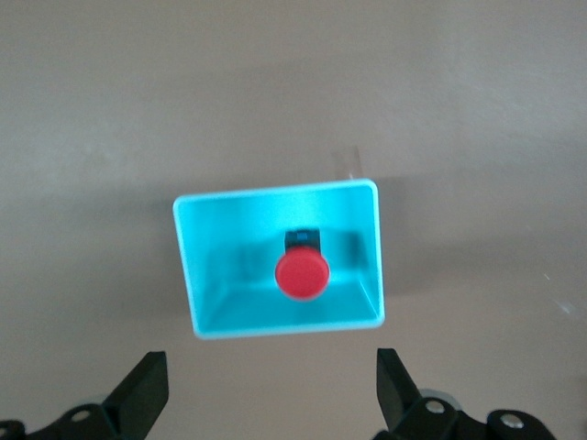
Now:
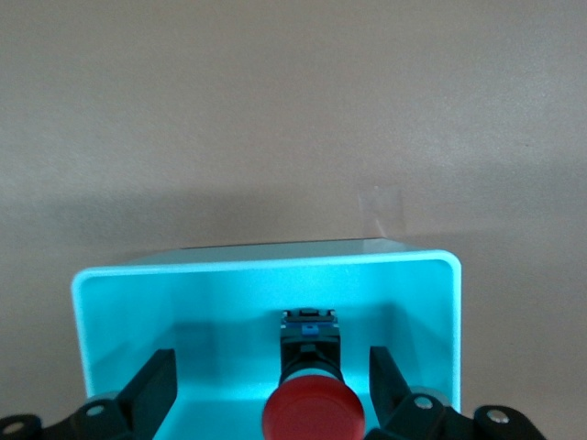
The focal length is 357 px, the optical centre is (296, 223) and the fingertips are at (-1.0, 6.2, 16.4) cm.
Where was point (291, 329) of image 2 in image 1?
[290, 235]
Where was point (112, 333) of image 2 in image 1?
[193, 237]
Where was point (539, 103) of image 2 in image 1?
[445, 90]
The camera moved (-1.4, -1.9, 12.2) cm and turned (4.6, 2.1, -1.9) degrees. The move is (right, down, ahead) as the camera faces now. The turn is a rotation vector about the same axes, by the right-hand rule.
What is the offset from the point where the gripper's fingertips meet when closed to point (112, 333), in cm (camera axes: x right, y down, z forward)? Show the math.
In image 1: (193, 237)
Lens distortion: small
Corrected for the turn = (193, 237) rotated by (-4.6, -2.1, 1.9) degrees = (177, 262)
Disparity in y = 262 - 333 = -71 px
Pixels from centre = 262 - 223 = 39 px
Depth = (focal length * move down - pixels from centre * move ahead) / disparity = (357 * (-1.9) - 39 * 12.2) / (-71) = (-678.3 - 475.8) / (-71) = -1154.1 / (-71) = 16.3 cm
Right of the camera = (x - centre x) * depth / focal length = (112 - 296) * 16.3 / 357 = -8.4 cm
Down from the camera = (y - centre y) * depth / focal length = (333 - 223) * 16.3 / 357 = 5.0 cm
From the fingertips = (right, down, depth) - fingertips = (-8.4, 5.0, 16.3) - (-1.0, 6.2, 16.4) = (-7.4, -1.2, -0.1) cm
Between the fingers? no
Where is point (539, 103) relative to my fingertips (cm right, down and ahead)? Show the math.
In image 1: (445, 90)
Lens distortion: small
Corrected for the turn = (445, 90) rotated by (-4.6, -2.1, 1.9) degrees = (430, 128)
Disparity in x = 430 - 539 = -109 px
Pixels from centre = 430 - 296 = 134 px
Depth = (focal length * move right - pixels from centre * move ahead) / disparity = (357 * (-1.4) - 134 * 12.2) / (-109) = (-499.8 - 1634.8) / (-109) = -2134.6 / (-109) = 19.6 cm
Right of the camera ≈ 13.6 cm
Down from the camera ≈ -6.7 cm
From the fingertips = (right, down, depth) - fingertips = (13.6, -6.7, 19.6) - (-1.0, 6.2, 16.4) = (14.6, -12.9, 3.2) cm
Between the fingers? no
